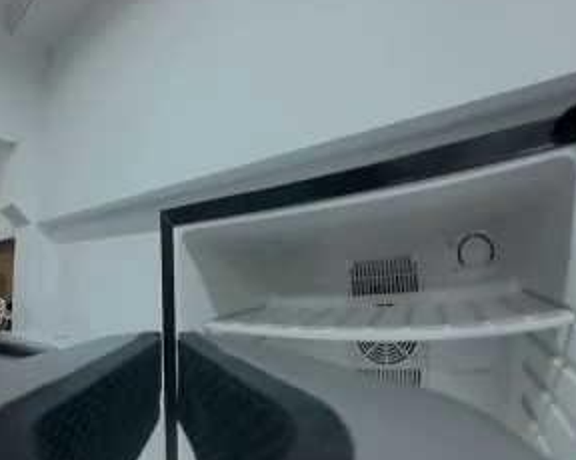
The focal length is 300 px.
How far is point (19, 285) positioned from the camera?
6.294ft

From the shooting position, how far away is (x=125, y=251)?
58.92 inches

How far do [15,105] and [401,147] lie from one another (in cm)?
307.5

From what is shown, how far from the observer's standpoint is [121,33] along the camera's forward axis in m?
1.527

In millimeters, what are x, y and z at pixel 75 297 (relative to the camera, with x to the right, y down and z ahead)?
(-1373, 507, 1664)

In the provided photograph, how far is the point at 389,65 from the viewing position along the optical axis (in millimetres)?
873

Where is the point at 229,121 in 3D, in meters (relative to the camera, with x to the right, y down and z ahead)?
(-0.211, -0.425, 1.123)

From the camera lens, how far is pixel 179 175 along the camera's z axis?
1.232 m

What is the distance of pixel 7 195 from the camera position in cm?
185.8

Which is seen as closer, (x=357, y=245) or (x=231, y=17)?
(x=357, y=245)

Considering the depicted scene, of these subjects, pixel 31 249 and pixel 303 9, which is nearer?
pixel 303 9

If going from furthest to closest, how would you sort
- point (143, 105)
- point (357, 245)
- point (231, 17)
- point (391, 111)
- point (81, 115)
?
1. point (81, 115)
2. point (143, 105)
3. point (231, 17)
4. point (391, 111)
5. point (357, 245)

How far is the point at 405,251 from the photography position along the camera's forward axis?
43.7 centimetres

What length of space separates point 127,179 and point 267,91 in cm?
87.0

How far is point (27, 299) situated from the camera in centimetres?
185.7

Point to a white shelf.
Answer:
[395, 325]

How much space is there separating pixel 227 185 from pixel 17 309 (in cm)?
236.4

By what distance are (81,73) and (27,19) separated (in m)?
1.088
